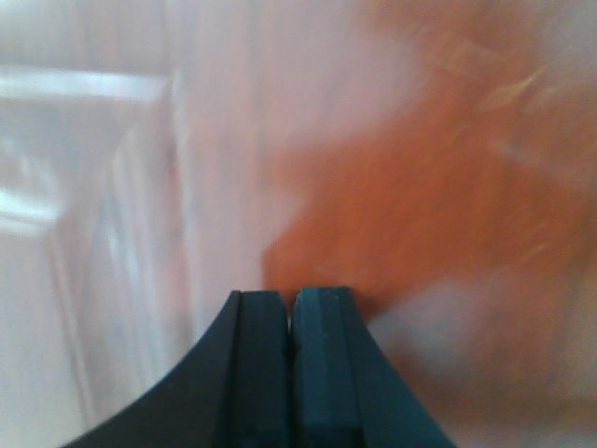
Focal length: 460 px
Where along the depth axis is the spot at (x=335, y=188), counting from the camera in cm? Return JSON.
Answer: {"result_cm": 12}
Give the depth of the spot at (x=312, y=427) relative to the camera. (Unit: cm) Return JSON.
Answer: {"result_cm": 7}
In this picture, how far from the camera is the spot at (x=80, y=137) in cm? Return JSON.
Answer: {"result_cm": 14}
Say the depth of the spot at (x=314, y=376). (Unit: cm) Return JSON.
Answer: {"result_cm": 8}
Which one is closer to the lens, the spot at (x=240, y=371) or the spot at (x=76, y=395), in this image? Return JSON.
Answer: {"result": "spot at (x=240, y=371)"}
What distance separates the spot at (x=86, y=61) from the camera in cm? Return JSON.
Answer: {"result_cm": 12}
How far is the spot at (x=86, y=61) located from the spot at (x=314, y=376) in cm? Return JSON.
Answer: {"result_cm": 10}
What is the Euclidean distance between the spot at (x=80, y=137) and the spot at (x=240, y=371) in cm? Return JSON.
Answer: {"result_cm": 9}
